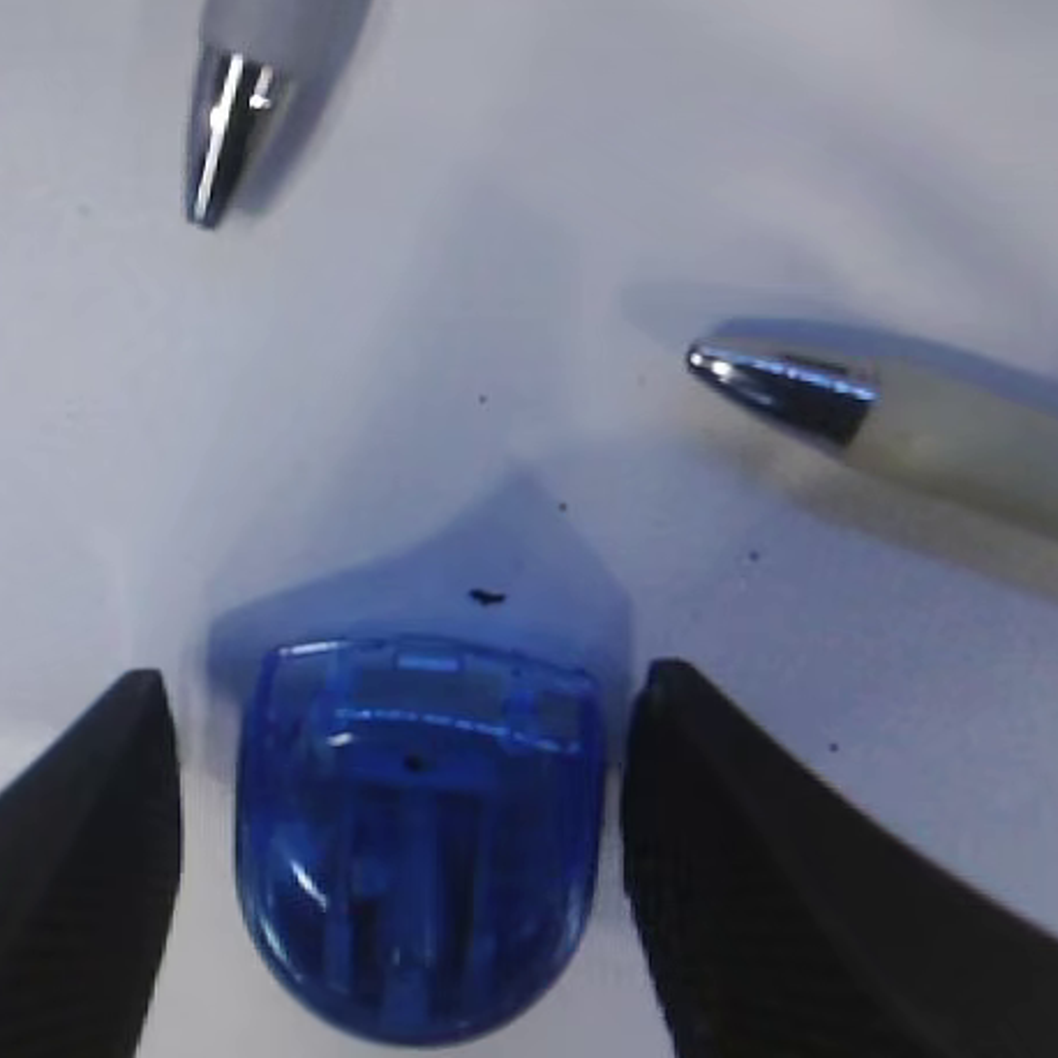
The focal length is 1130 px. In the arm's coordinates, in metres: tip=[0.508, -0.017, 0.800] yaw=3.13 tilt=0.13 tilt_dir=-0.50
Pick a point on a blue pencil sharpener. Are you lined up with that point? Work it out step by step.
Blue pencil sharpener: pixel (423, 837)
Spot straight below the gripper: (392, 697)
Error right in the image ≈ 0.004 m
Error up in the image ≈ -0.009 m
Image right, in the arm's axes = (cos(yaw), sin(yaw)) = (cos(3.13), sin(3.13)) = (-1.000, 0.012)
Image up, in the arm's axes = (-sin(yaw), cos(yaw)) = (-0.012, -1.000)
Move = error right * image right + error up * image up = 0.004 * (-1.000, 0.012) + (-0.009) * (-0.012, -1.000) = (-0.004, 0.009) m
New position = tip + move = (0.508, -0.017) + (-0.004, 0.009) = (0.504, -0.008) m
Length of the move = sqrt((-0.004)^2 + 0.009^2) = 0.010 m
Lined up (within 0.02 m)? 0.010 < 0.02, so yes
